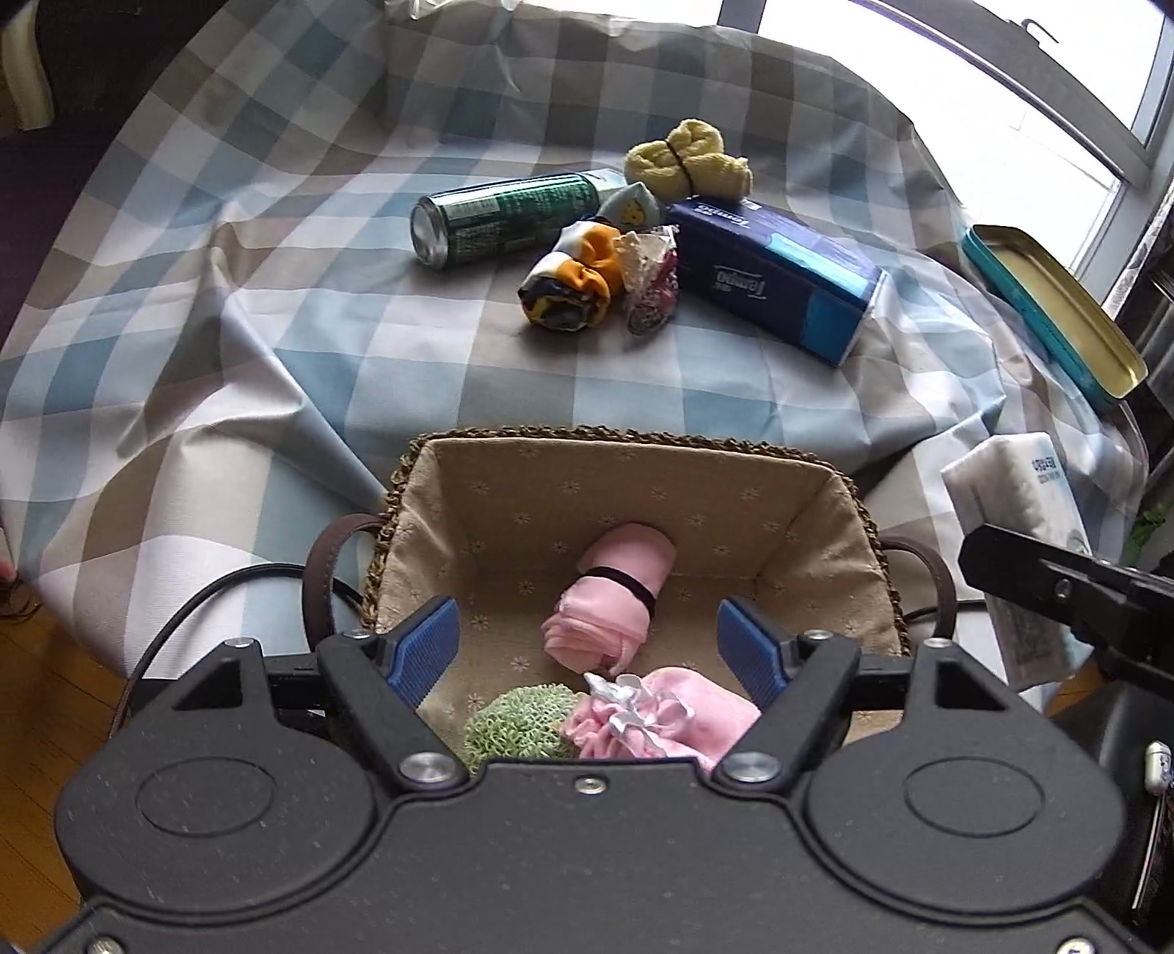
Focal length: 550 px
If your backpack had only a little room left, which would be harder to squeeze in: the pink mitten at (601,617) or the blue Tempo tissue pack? the blue Tempo tissue pack
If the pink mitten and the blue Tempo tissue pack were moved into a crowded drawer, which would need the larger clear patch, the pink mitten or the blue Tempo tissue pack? the blue Tempo tissue pack
